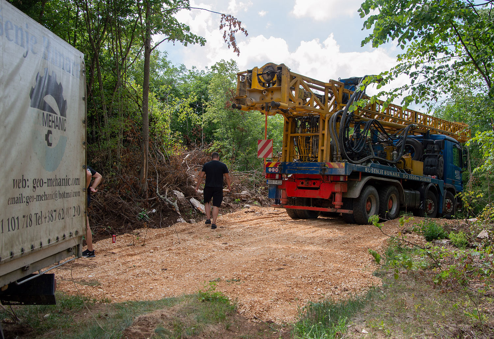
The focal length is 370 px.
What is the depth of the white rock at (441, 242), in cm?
688.3
